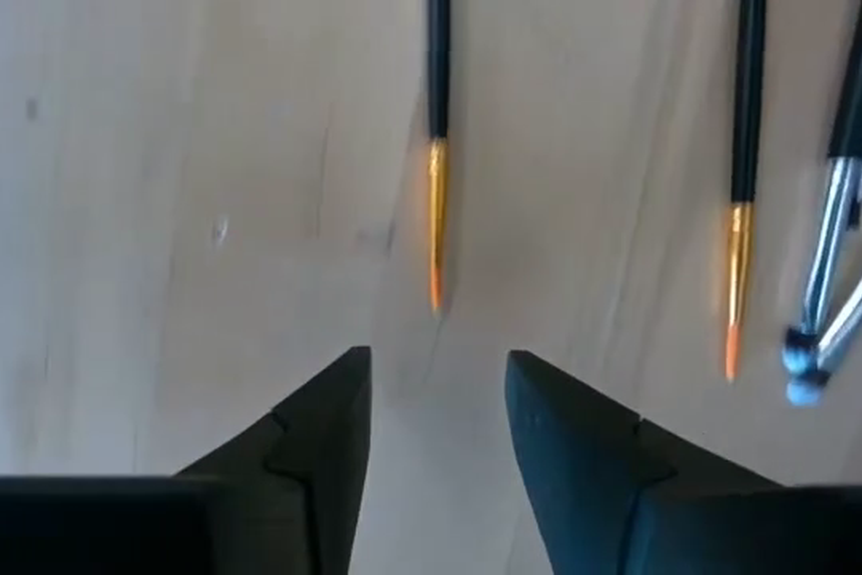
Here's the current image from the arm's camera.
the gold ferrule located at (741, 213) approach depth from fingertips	2cm
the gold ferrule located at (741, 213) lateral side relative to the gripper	right
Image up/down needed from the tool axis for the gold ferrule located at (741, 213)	up
